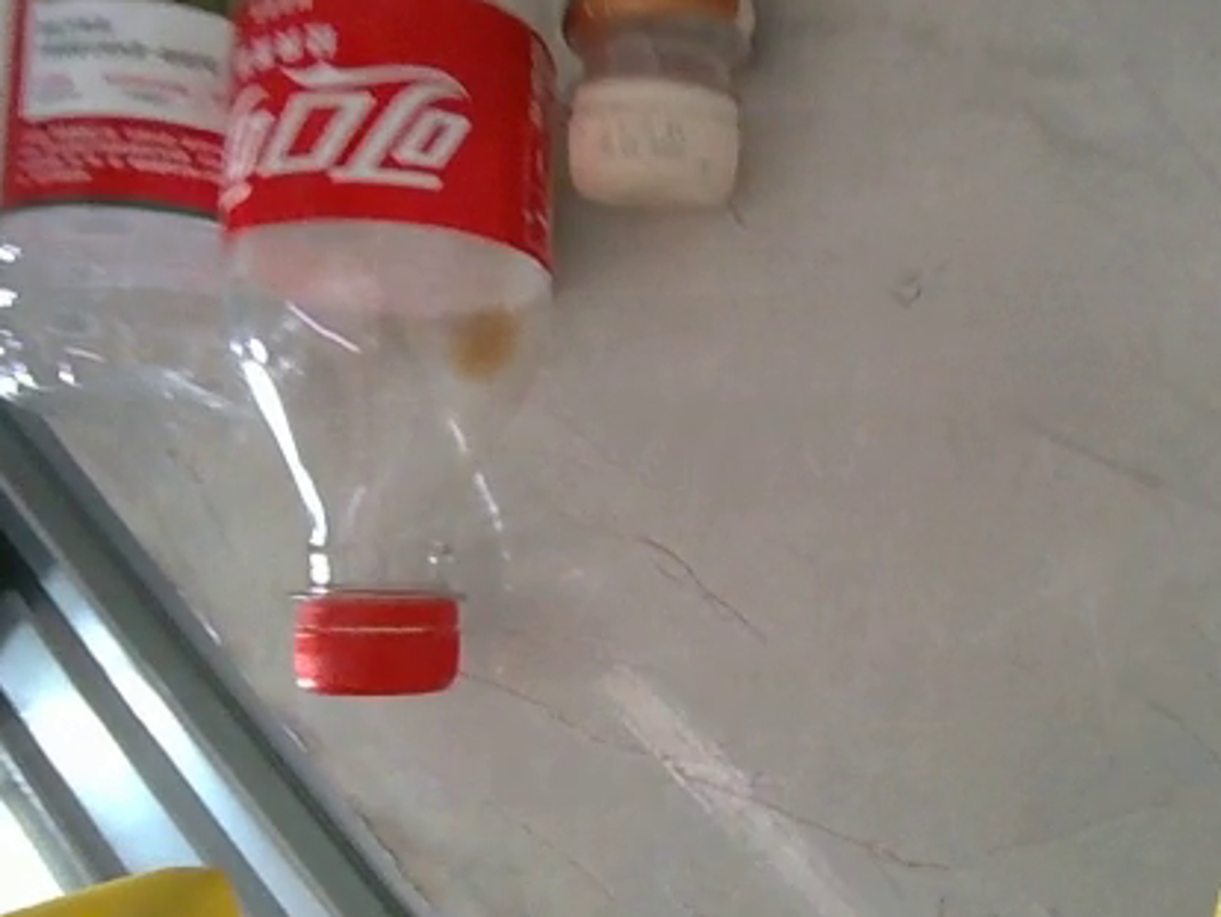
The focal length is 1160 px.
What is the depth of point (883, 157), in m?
0.219
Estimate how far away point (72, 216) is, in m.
0.225
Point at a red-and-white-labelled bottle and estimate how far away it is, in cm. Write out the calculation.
Position in the image: (396, 72)
Edges: (224, 232), (546, 237)
Apparent size = sqrt((546 - 224)^2 + (237 - 232)^2) = 322 px
True size: about 5.7 cm
Depth = focal length * true size / apparent size = 1160 * 5.7 / 322 = 20.5 cm
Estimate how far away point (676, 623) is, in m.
0.227
